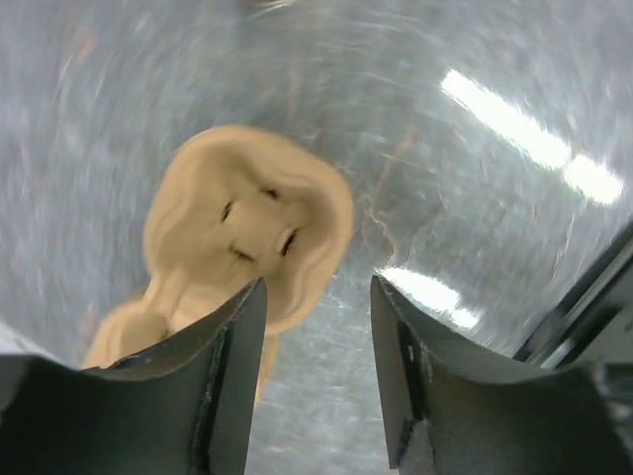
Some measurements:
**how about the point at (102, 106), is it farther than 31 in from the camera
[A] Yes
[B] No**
[B]

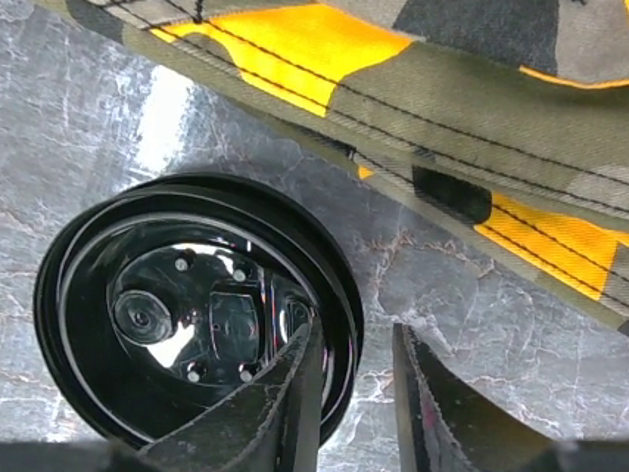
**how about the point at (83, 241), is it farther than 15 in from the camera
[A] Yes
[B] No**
[B]

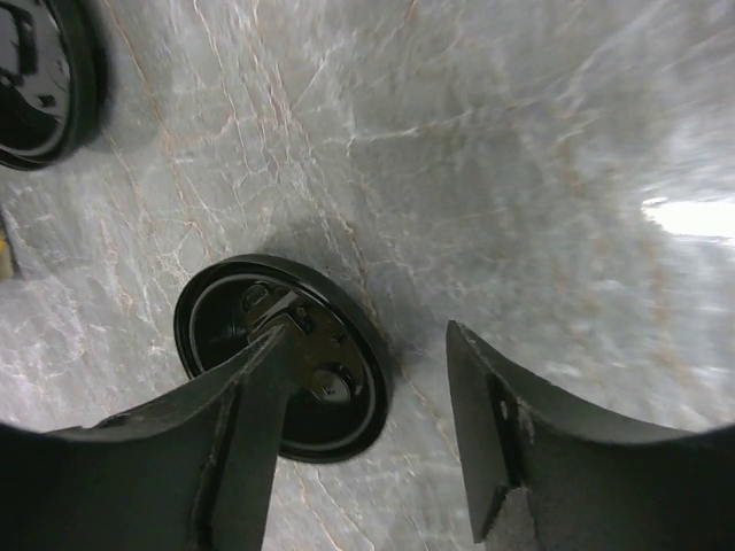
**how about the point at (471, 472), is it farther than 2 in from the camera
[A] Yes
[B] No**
[A]

